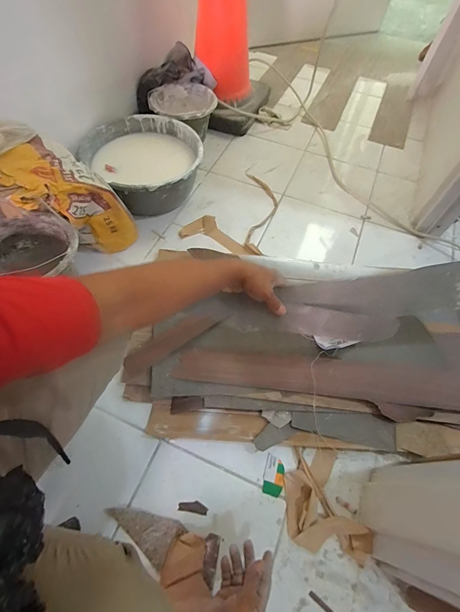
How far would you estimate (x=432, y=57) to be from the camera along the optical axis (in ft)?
4.726

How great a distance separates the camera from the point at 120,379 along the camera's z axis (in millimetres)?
724

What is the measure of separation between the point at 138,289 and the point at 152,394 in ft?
1.317

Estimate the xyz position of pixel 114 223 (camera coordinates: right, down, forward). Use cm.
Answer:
(-33.4, -23.9, 87.7)

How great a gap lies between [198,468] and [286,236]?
738mm

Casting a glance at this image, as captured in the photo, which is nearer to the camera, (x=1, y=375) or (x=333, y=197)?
(x=1, y=375)

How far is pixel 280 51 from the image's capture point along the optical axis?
5.815 ft

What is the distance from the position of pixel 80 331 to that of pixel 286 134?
4.467 feet

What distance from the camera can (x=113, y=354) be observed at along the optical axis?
1.576 feet

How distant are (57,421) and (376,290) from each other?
0.593 metres

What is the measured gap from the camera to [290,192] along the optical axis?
113.1cm

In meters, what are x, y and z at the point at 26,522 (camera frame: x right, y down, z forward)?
(-0.167, 0.177, 0.248)

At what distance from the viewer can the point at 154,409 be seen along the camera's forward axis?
705mm

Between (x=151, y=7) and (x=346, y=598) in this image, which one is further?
(x=151, y=7)

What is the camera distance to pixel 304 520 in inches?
23.86

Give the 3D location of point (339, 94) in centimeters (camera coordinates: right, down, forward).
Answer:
(57.0, -110.4, 157.2)

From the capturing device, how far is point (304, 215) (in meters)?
1.077

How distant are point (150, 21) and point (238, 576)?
5.979 feet

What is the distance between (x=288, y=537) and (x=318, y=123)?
1.577 meters

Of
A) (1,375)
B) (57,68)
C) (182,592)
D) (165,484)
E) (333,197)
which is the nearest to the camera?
(1,375)

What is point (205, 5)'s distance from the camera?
3.537 ft

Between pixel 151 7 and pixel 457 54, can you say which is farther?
pixel 457 54

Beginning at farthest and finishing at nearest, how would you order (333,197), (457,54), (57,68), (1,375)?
(457,54) > (333,197) > (57,68) > (1,375)
